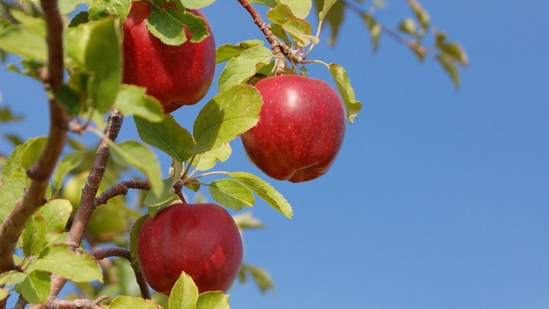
Query: What's the z-distance of the red apple at (296, 128) from the camera (cm)? Leave out the unit.
Result: 84.9
Query: Is the thin twig at (89, 193) farther from the camera than the surface at (65, 110), or is it the other way around?
Result: thin twig at (89, 193)
Query: How far from the camera would you say the surface at (279, 94) is (cm)? Leave out the unit.
Result: 84.8
Query: How far is the sunlit leaf at (227, 117) from me, looking through this camera (cm)? Leave out the unit.
Result: 75.1
Query: Depth to the surface at (319, 108), please. [cm] Leave out the unit.
Result: 86.2
Query: The surface at (278, 131) closer than 200 centimetres to the lens?
Result: Yes.
Query: Distance, the thin twig at (89, 193) to the red apple at (296, 128) (cm)? Leave out the unit.
Result: 17.9
